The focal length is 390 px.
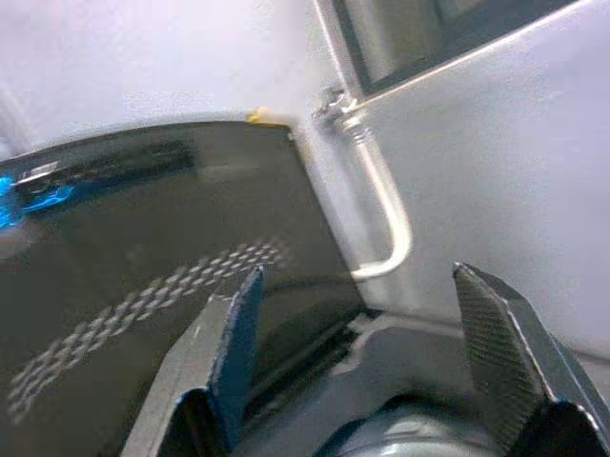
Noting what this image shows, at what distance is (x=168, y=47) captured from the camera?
1.745ft

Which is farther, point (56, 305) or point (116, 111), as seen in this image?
point (116, 111)

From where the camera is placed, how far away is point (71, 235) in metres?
0.303

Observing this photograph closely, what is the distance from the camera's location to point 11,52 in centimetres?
41.8

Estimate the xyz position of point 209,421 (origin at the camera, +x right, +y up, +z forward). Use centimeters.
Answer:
(-1.8, -3.6, 7.0)

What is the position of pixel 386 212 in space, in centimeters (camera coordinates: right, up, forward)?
(12.7, 2.2, 65.6)

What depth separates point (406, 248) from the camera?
0.614m

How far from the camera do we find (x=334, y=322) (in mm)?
469

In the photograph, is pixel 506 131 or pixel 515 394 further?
pixel 506 131

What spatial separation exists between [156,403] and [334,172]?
67.0 cm

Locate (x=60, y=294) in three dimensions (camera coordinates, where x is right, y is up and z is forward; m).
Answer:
(-0.194, -0.054, 0.299)

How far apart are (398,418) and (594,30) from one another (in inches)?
21.26

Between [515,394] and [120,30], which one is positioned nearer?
[515,394]

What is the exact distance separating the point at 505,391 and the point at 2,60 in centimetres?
53.7

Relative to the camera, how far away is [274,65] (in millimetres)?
646

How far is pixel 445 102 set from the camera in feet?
2.181

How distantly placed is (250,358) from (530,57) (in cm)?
62.5

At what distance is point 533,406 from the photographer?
7.0 centimetres

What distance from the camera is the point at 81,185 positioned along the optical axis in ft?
1.013

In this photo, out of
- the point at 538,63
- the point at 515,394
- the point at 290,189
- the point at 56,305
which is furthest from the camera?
the point at 538,63

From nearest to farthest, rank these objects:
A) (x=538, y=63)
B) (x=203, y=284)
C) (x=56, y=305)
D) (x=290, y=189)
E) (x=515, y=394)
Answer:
(x=515, y=394) → (x=56, y=305) → (x=203, y=284) → (x=290, y=189) → (x=538, y=63)

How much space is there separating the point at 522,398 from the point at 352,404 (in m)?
0.392

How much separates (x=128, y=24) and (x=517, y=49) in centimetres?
53.7
